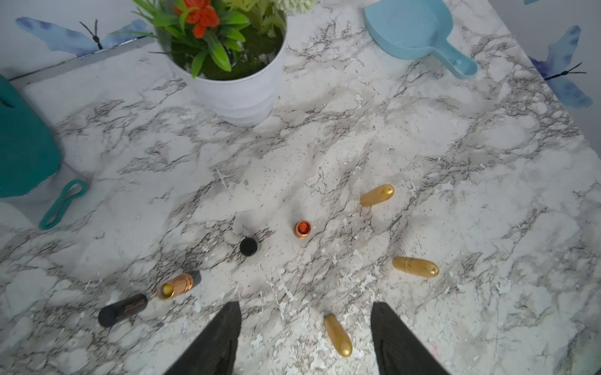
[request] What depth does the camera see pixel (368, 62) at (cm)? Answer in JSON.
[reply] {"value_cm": 35.2}
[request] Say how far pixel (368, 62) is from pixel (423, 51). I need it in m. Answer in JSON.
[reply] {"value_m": 0.088}
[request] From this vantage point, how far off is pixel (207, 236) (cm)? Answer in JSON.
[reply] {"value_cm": 27.6}
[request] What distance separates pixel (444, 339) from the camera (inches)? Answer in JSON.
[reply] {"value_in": 11.1}
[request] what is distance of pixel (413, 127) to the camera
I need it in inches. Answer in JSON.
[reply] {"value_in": 13.3}
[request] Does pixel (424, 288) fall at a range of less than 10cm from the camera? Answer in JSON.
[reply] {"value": false}
